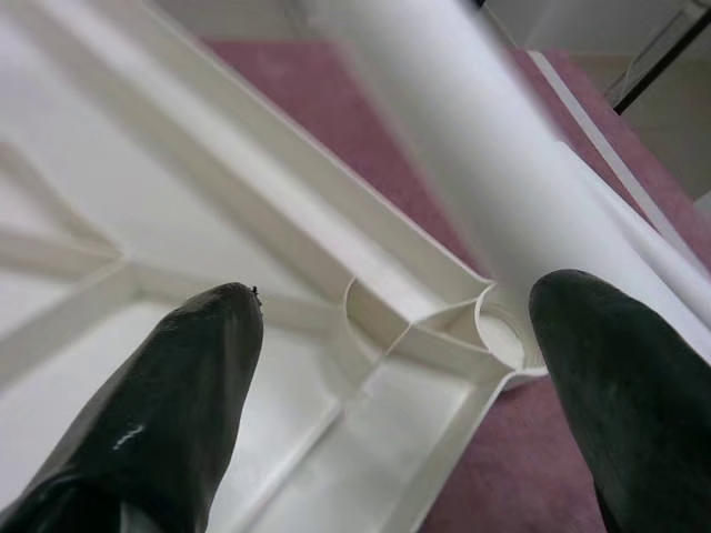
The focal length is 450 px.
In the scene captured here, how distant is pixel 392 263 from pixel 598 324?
18.1 cm

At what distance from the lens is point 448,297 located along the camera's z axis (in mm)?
249

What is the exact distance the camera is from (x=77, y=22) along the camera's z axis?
0.276 meters

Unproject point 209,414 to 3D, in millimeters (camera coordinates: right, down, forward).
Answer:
(-22, 22, 66)

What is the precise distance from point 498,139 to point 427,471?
14.9cm

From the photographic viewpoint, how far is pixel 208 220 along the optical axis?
0.241m

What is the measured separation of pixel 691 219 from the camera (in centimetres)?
44.8

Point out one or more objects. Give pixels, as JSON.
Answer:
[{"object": "round corner socket", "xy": [504, 334]}]

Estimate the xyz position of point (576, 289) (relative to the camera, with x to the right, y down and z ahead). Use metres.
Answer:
(0.044, 0.005, 0.089)

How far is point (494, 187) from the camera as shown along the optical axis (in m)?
0.139

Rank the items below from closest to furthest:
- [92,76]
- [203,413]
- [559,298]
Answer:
[203,413]
[559,298]
[92,76]

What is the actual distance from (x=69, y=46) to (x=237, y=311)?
0.279m

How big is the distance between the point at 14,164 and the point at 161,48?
11.5cm

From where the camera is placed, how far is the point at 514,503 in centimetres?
22.5

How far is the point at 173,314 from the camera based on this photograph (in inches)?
2.93

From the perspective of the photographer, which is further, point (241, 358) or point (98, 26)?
point (98, 26)

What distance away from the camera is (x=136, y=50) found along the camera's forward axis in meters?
0.280

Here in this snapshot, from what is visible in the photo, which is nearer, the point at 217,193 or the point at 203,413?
the point at 203,413
